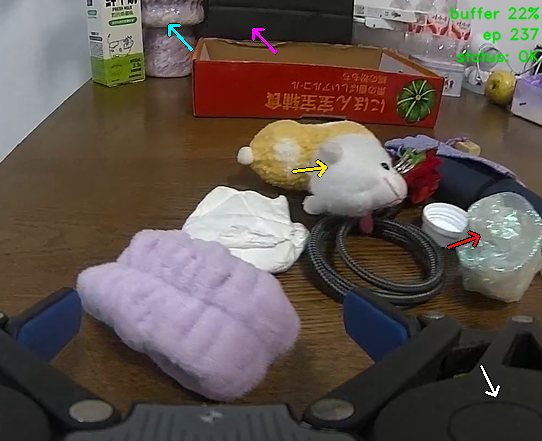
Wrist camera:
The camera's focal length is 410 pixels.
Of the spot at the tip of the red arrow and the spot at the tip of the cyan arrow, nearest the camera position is the spot at the tip of the red arrow.
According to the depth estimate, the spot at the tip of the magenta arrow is 64 centimeters from the camera.
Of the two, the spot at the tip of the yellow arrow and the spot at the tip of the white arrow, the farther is the spot at the tip of the yellow arrow.
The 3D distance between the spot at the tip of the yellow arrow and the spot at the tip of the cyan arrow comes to 51 centimeters.
